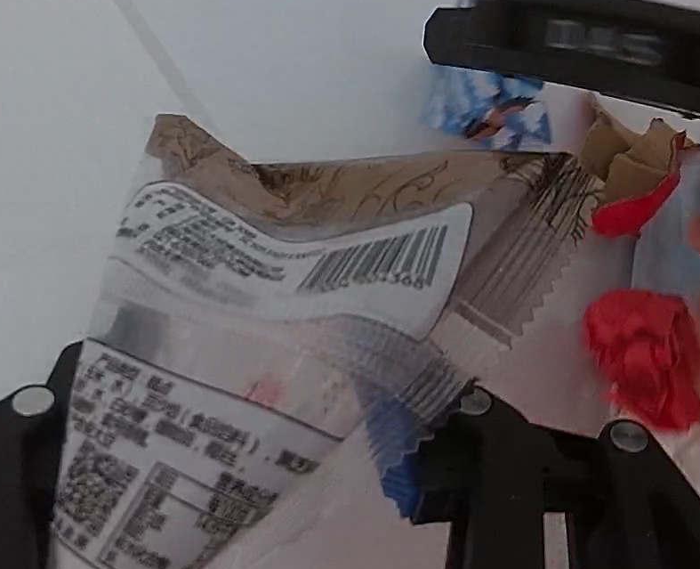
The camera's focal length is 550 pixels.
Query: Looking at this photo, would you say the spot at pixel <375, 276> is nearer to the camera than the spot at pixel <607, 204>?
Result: yes
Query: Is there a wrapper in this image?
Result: yes
